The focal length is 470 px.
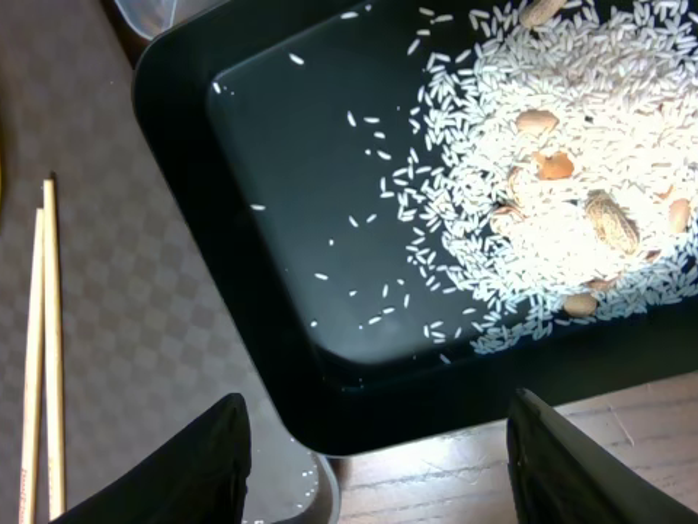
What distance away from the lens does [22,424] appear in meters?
0.296

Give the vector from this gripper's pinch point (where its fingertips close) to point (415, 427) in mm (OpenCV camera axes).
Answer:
(25, 38, 111)

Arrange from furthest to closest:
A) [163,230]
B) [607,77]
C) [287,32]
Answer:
1. [163,230]
2. [287,32]
3. [607,77]

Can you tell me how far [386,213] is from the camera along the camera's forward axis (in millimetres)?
216

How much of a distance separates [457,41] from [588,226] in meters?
0.094

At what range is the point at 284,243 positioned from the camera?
0.756 ft

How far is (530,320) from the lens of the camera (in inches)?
8.50

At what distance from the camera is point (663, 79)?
177 mm

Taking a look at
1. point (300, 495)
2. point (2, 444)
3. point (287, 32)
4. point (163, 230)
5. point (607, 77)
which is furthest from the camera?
point (2, 444)

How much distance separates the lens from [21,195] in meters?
0.253

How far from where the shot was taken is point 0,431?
0.988ft

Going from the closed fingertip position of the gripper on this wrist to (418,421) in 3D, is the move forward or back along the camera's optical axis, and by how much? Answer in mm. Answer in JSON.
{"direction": "forward", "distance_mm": 114}

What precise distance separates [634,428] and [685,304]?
0.068 metres

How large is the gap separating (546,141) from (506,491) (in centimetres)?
17.9

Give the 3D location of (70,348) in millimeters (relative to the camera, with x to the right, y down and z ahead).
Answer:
(-158, 49, 274)

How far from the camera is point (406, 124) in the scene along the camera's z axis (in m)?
0.203

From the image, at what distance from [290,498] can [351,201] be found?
175 millimetres

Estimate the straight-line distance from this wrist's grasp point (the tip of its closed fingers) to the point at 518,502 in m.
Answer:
0.031

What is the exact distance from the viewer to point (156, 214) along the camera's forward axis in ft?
0.787

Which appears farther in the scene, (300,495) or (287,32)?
(300,495)

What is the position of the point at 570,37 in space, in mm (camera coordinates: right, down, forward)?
(87, -89, 180)

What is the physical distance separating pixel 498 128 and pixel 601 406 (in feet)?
0.469

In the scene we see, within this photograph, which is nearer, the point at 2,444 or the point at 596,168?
the point at 596,168

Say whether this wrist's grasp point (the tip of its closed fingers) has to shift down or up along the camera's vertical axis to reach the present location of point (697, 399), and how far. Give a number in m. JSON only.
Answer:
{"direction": "down", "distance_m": 0.030}

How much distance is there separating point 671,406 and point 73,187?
1.030 ft

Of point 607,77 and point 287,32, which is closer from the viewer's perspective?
point 607,77

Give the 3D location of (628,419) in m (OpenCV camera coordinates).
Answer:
(0.136, 0.077, 0.222)
